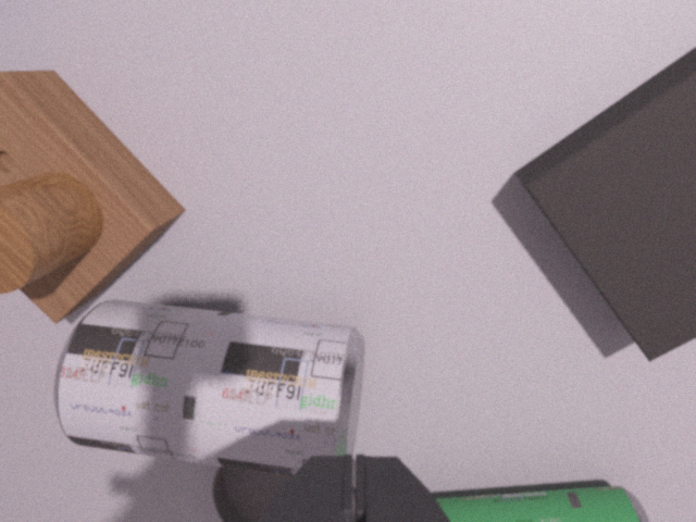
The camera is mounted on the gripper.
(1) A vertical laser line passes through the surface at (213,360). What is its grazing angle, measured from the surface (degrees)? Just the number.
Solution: 38
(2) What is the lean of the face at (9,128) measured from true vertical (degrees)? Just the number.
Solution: 90
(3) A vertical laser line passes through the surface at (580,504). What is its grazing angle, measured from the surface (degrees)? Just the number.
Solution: 8
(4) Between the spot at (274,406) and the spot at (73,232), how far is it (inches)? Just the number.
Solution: 4.0
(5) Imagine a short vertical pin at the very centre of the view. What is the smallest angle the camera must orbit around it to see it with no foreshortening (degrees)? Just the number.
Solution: 68
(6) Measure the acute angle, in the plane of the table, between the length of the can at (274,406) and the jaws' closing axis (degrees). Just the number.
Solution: 3
